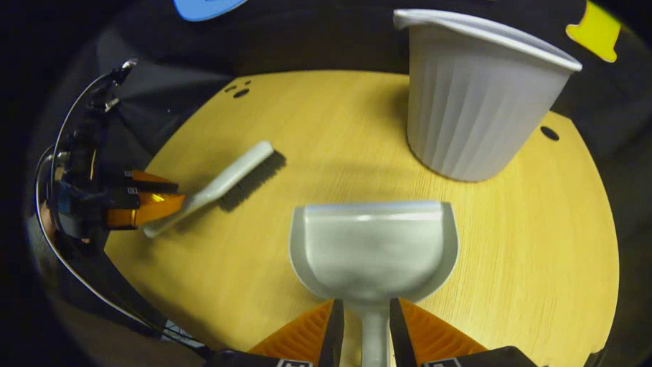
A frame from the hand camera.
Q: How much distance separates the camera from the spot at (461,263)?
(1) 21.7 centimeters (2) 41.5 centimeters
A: 1
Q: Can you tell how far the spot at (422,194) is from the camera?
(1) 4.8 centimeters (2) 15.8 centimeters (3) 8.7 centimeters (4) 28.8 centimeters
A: 4
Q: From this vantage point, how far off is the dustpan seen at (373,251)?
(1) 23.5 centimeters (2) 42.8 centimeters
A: 1
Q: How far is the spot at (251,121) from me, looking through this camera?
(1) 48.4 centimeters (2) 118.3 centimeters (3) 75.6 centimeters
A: 1
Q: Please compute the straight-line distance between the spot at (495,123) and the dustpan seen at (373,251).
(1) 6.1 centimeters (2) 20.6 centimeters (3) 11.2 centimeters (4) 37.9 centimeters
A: 2
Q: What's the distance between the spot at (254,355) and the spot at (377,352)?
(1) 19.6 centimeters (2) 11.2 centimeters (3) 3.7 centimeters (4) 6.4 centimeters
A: 2
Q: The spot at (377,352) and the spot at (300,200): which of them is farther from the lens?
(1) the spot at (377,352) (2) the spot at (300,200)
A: 2
